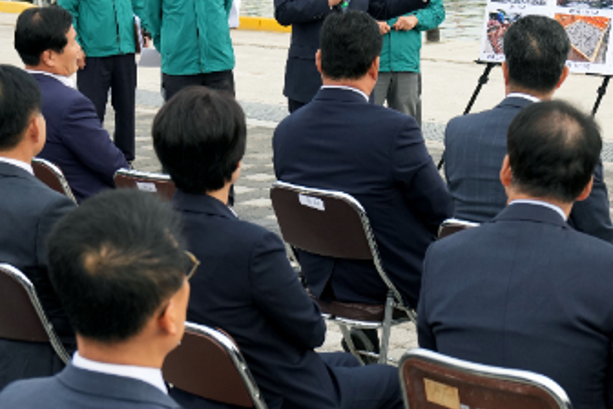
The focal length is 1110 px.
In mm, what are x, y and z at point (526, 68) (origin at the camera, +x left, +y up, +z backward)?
(-759, 469, -3809)

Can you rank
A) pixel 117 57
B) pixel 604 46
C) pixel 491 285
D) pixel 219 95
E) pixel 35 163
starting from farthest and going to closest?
pixel 117 57 > pixel 604 46 > pixel 35 163 > pixel 219 95 > pixel 491 285

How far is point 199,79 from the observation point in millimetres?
6948

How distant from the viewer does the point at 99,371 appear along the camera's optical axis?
5.65 ft

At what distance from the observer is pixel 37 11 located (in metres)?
4.73

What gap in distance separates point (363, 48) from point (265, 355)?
4.94 feet

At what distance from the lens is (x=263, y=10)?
97.2ft

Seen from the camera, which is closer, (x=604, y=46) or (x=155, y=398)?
(x=155, y=398)

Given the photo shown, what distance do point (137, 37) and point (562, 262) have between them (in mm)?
5601

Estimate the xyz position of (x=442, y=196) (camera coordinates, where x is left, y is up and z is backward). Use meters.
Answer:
(-0.48, 0.03, -3.87)

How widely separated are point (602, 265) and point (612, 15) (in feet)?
12.8

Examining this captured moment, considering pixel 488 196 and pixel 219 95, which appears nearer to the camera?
pixel 219 95

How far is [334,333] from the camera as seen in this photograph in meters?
5.02

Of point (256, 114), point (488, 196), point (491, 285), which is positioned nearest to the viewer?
point (491, 285)

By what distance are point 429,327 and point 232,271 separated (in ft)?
1.76

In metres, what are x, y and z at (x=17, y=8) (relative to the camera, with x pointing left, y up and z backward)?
(5.09, 3.46, -19.87)

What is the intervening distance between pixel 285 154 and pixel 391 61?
2.90m

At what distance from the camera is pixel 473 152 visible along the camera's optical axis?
12.0 feet

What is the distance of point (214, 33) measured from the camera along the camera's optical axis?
22.5ft

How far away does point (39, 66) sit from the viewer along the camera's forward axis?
4.82 meters

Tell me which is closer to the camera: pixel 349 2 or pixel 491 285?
pixel 491 285

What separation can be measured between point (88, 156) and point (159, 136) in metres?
1.86

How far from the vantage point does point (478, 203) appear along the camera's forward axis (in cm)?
370
